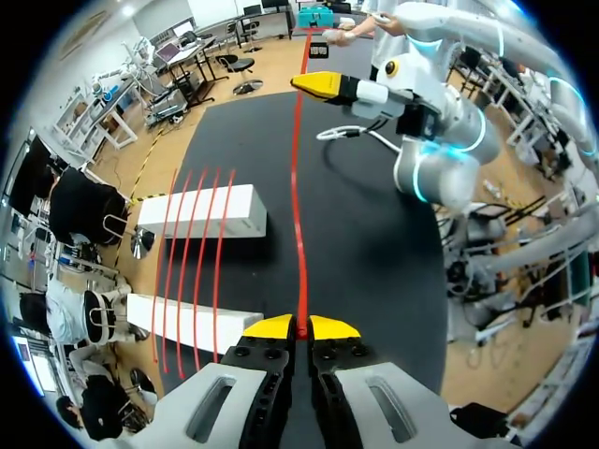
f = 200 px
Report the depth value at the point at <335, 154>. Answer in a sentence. Its depth is about 0.468 m.
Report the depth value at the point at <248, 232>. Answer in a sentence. Its depth is about 0.375 m.
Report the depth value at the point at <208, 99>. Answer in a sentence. Its depth is about 1.829 m.
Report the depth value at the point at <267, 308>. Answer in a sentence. Its depth is about 0.362 m.
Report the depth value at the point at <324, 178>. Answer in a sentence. Its depth is about 0.447 m.
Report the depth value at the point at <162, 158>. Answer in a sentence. Its depth is about 1.619 m.
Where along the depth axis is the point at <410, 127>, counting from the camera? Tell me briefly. About 0.205 m from the camera.
